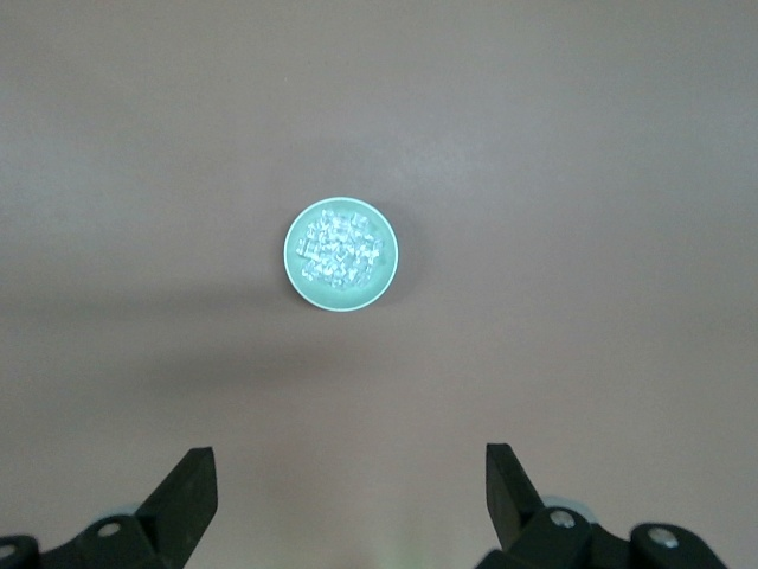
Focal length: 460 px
1. Is the breadth of the bowl smaller than 100 mm? Write 1 for yes and 0 for no.
0
2. What's the distance to the bowl from the camera position (mm)?
around 552 mm
